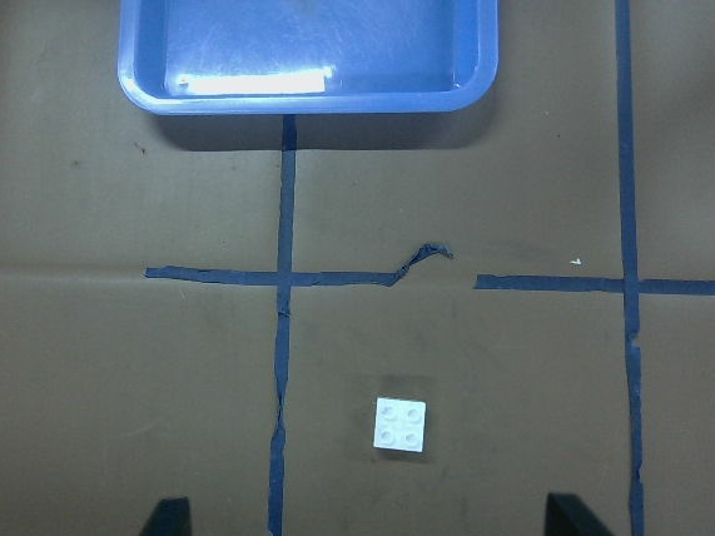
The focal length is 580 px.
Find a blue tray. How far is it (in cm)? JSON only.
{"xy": [195, 56], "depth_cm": 44.1}
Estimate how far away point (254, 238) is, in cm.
42.2
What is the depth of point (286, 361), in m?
0.41
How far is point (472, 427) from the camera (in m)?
0.40
